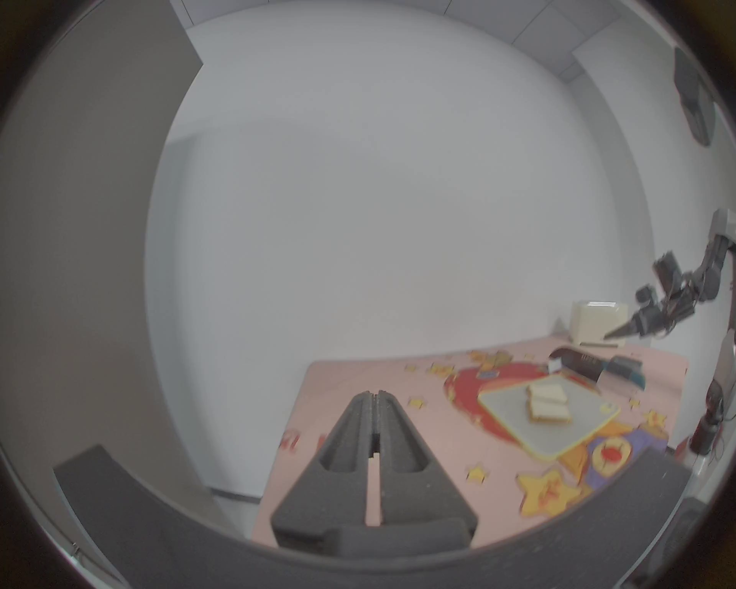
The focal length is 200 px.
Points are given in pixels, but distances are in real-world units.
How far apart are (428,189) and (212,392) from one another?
3.152ft

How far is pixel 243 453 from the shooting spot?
533 mm

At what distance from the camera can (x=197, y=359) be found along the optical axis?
50.5 cm

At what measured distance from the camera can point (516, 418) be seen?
0.26m

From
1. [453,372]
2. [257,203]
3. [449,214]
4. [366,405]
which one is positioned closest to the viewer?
[366,405]

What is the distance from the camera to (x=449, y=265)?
23.42 inches

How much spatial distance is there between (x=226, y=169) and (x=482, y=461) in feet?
2.95

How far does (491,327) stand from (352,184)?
0.65 metres

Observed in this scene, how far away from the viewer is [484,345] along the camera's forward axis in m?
0.63

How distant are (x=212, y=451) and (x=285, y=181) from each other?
100.7 centimetres

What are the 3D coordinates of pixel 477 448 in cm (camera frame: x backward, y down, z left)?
(-21.6, 21.6, -15.2)

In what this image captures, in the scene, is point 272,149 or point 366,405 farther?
point 272,149

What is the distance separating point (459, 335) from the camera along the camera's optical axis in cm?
61.0

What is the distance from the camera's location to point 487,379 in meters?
0.41

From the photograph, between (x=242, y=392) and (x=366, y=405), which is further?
(x=242, y=392)

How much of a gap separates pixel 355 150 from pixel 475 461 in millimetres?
767

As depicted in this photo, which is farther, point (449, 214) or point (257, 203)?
point (449, 214)

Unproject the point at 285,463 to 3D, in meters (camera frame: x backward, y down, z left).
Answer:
(-0.203, 0.223, 0.110)

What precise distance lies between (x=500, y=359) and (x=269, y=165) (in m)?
0.90

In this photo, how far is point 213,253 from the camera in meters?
0.50

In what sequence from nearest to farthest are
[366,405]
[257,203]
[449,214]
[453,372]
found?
[366,405]
[453,372]
[257,203]
[449,214]

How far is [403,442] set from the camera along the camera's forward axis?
0.05m

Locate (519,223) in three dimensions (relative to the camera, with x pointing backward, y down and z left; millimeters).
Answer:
(-627, -267, -570)
